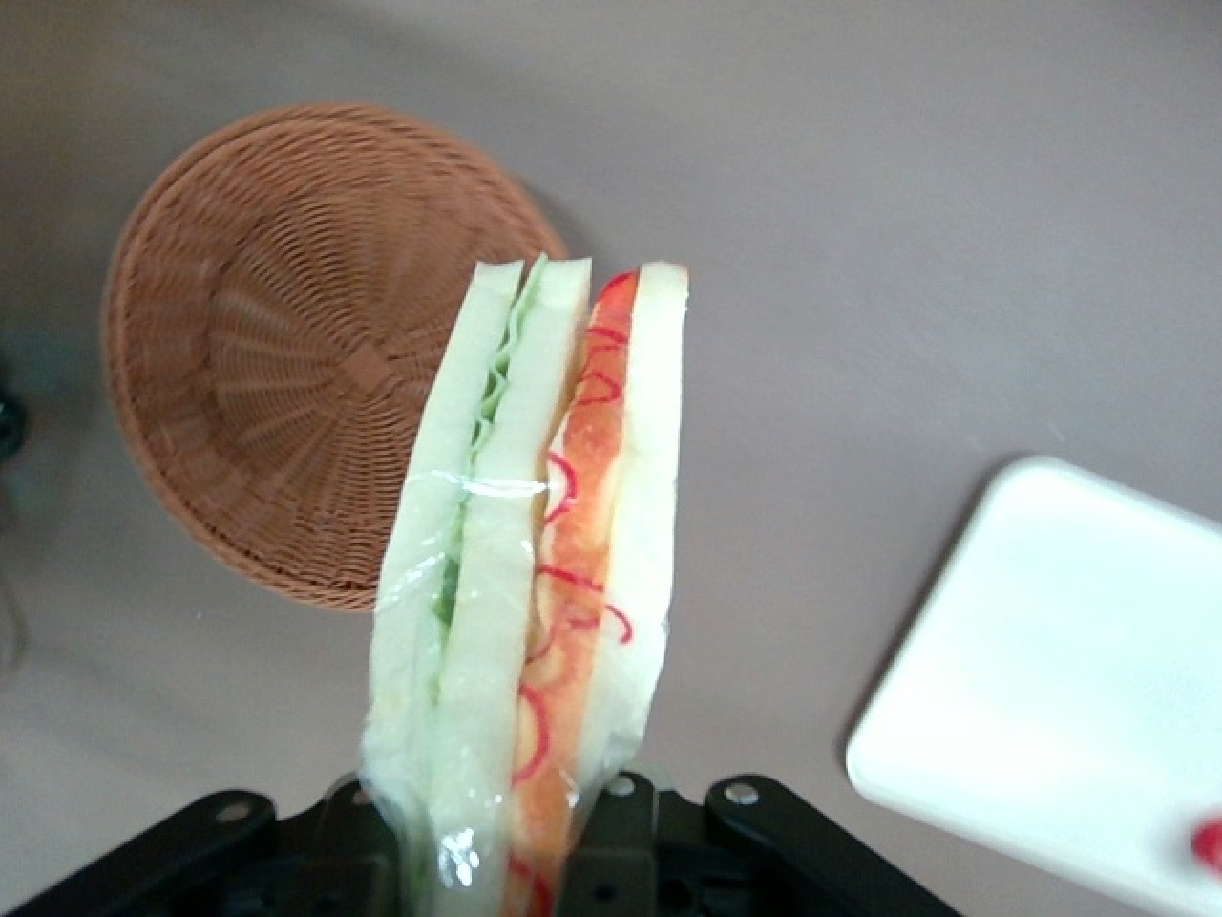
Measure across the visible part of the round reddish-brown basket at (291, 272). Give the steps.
Real span: about 27.9 cm
Edges: (187, 528), (411, 119)
Span in the image = sqrt((411 - 187)^2 + (528 - 119)^2) = 466 px
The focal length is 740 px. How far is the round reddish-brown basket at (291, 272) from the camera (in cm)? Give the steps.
Distance = focal length * real span / span in the image = 740 * 27.9 / 466 = 44.3 cm
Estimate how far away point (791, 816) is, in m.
0.106
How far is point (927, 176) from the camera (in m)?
0.433
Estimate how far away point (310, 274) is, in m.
0.453
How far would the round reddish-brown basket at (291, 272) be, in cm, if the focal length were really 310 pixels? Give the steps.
Distance = focal length * real span / span in the image = 310 * 27.9 / 466 = 18.6 cm
